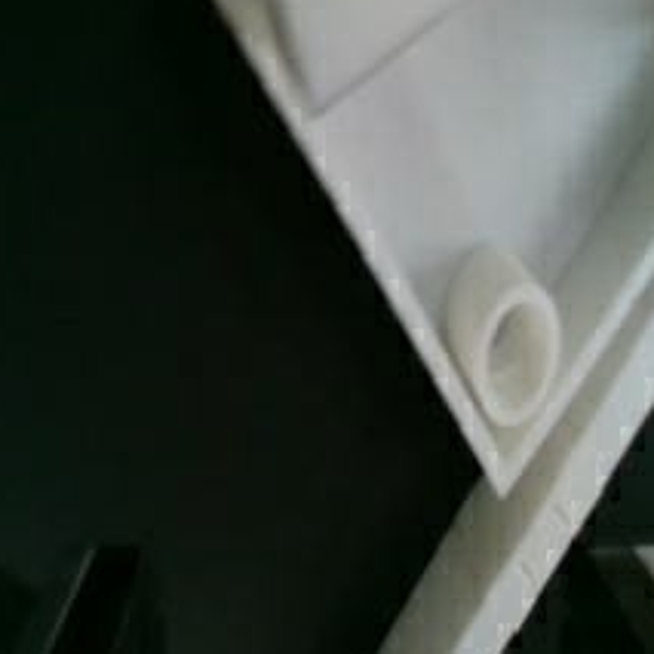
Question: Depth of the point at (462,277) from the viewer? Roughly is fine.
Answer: Roughly 186 millimetres from the viewpoint.

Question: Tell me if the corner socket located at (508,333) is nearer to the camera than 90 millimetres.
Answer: Nope

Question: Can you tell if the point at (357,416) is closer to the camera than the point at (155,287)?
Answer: Nope

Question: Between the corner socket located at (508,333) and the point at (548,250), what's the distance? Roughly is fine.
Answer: 32 millimetres

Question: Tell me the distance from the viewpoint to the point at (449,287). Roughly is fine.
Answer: Looks like 191 millimetres.

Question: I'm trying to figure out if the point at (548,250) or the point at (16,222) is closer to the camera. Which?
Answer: I'd say the point at (16,222).

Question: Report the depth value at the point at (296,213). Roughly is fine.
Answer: I'd estimate 178 millimetres.

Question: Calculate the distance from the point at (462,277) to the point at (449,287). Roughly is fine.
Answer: roughly 6 millimetres

